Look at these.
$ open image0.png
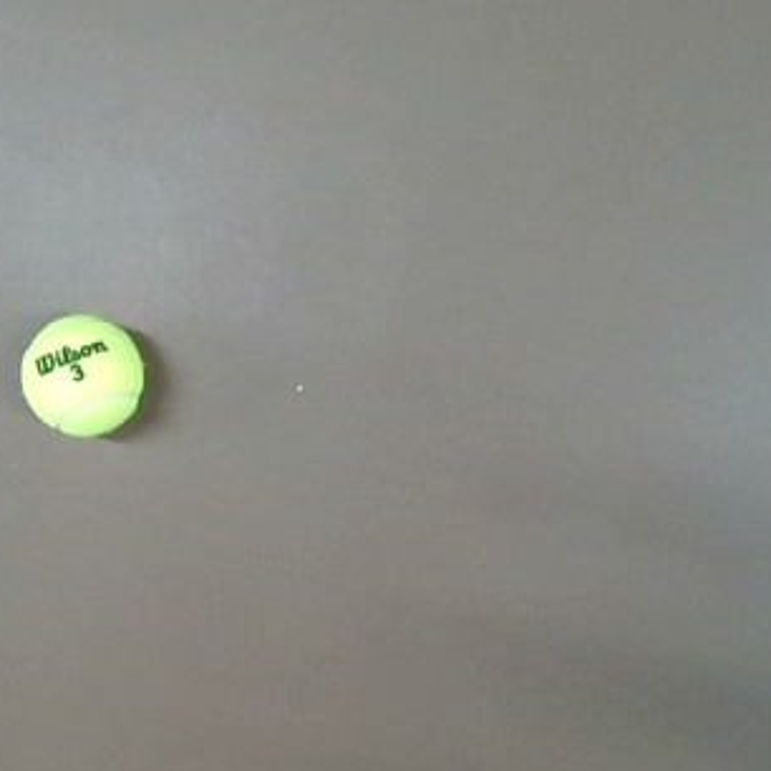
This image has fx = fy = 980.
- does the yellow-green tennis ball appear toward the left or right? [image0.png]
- Left.
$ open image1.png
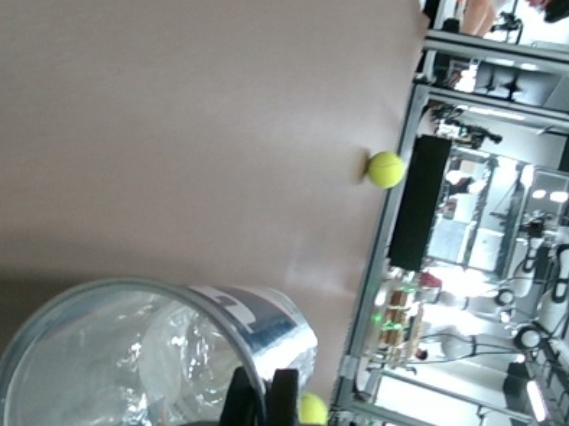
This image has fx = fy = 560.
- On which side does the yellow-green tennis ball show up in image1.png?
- Right.
